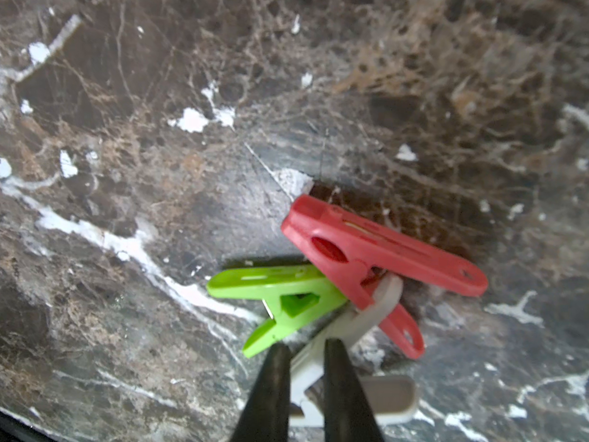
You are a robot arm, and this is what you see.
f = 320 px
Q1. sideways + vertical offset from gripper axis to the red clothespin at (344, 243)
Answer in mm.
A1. right: 10 millimetres and up: 32 millimetres

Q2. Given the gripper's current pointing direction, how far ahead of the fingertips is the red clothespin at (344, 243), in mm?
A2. 9 millimetres

